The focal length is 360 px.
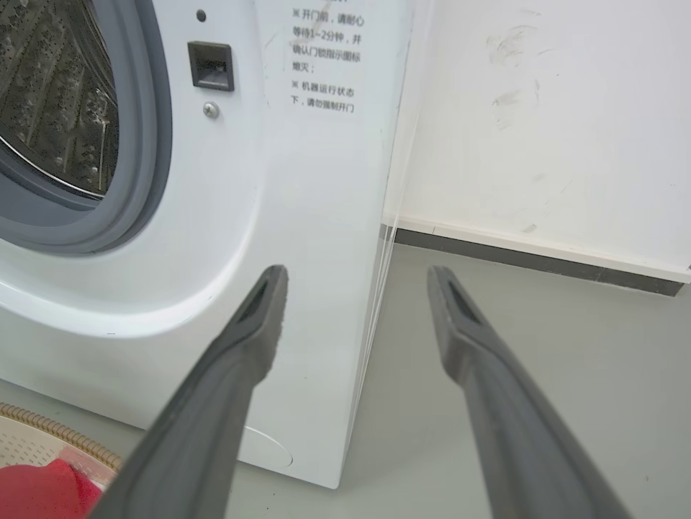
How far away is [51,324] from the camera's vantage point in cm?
35.3

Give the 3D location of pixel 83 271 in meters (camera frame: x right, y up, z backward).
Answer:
(-0.238, -0.011, -0.321)

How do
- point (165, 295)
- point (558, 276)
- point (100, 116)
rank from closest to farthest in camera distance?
1. point (165, 295)
2. point (100, 116)
3. point (558, 276)

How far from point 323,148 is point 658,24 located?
0.716m

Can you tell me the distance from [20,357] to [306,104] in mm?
507

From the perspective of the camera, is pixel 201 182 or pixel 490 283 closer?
pixel 201 182

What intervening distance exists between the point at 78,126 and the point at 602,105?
901 millimetres

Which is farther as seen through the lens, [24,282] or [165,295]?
[24,282]

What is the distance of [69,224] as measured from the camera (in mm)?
285

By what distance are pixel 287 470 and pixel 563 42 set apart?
790 millimetres

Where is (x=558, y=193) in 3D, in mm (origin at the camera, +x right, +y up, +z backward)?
(449, 140, -739)

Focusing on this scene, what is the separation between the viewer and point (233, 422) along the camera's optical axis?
0.231ft

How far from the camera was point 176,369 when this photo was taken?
0.343 metres

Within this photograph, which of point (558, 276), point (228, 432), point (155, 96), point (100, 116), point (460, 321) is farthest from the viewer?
point (558, 276)

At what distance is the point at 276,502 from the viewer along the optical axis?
443 millimetres

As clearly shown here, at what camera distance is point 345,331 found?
0.821ft

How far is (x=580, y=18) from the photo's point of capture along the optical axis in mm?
565

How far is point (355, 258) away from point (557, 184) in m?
0.694

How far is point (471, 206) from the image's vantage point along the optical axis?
2.653 feet

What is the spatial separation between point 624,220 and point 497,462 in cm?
88.3

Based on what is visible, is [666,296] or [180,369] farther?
[666,296]

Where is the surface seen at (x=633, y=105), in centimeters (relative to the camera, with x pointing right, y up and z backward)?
(51.9, 27.8, -61.4)

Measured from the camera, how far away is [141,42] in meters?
0.182
